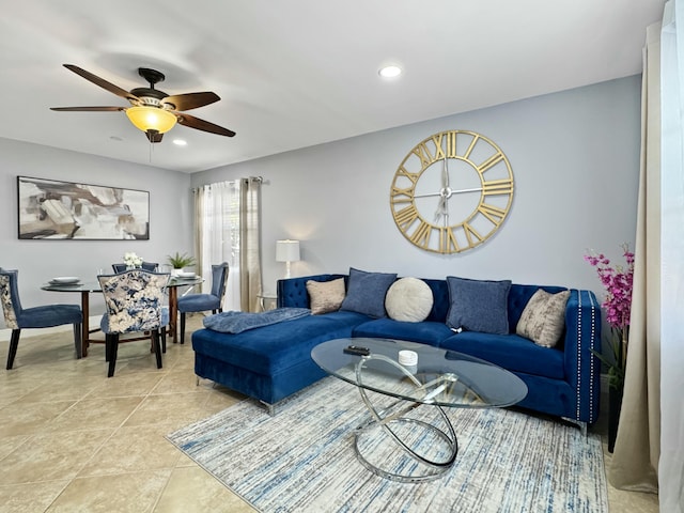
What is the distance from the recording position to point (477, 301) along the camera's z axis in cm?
297

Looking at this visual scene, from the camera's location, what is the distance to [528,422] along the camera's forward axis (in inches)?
90.9

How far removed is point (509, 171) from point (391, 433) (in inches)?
99.0

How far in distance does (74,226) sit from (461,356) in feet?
17.2

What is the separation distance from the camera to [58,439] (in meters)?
2.12

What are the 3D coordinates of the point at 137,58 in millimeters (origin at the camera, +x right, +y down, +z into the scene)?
(-1429, -1384, 2393)

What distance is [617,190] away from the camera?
273 centimetres

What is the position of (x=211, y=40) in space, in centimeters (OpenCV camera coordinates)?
(-83, -138, 219)

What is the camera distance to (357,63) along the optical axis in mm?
2482

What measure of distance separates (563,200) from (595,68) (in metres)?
1.00

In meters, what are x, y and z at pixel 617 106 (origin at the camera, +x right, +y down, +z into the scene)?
(2.18, -1.19, 2.72)

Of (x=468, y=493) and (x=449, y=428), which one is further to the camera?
(x=449, y=428)

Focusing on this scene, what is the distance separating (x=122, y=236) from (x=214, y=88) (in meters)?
3.48

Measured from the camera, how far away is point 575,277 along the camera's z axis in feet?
9.52

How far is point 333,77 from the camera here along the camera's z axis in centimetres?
268

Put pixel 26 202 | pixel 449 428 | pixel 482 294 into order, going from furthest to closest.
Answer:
pixel 26 202 → pixel 482 294 → pixel 449 428

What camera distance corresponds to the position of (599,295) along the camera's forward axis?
281 cm

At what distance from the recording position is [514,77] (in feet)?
8.80

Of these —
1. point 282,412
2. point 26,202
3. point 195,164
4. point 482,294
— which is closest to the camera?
point 282,412

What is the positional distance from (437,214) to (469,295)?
964mm

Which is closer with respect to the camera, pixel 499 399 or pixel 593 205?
pixel 499 399

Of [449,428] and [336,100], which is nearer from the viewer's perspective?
[449,428]

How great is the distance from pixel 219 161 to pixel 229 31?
11.6 feet
